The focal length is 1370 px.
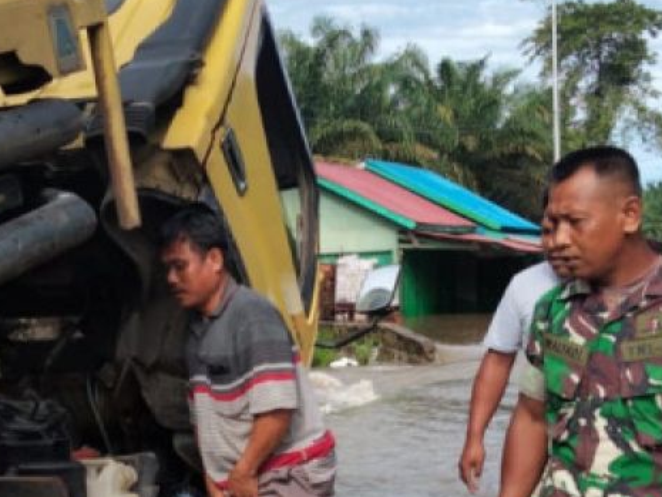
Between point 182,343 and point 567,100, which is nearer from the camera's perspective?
point 182,343

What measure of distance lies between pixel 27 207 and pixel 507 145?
35993mm

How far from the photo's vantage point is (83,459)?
4269mm

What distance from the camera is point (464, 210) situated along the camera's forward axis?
105 feet

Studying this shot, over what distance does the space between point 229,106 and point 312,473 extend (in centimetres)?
142

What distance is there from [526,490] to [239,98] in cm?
236

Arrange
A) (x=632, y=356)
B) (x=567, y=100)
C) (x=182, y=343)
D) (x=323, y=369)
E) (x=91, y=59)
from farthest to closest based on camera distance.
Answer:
(x=567, y=100) → (x=323, y=369) → (x=182, y=343) → (x=91, y=59) → (x=632, y=356)

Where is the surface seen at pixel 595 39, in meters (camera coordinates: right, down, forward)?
(8.99, -7.07, 47.60)

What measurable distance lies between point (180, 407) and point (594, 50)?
147 feet

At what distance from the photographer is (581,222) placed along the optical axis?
10.4 feet

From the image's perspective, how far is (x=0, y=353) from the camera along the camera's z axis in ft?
16.2

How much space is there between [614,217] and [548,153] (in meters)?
37.0

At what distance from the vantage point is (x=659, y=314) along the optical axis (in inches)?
123

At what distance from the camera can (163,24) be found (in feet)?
16.4

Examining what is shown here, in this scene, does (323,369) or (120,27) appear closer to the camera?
(120,27)

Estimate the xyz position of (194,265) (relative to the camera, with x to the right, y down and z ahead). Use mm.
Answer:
(-434, 55, 4342)

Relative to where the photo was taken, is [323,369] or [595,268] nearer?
[595,268]

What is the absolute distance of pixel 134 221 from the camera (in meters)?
3.85

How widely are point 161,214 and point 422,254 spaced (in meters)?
28.7

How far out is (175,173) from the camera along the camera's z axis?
180 inches

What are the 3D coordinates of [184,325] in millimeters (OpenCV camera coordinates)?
(-517, 271, 4809)

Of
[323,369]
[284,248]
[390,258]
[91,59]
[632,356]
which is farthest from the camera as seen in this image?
[390,258]

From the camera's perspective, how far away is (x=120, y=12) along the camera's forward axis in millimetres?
5257
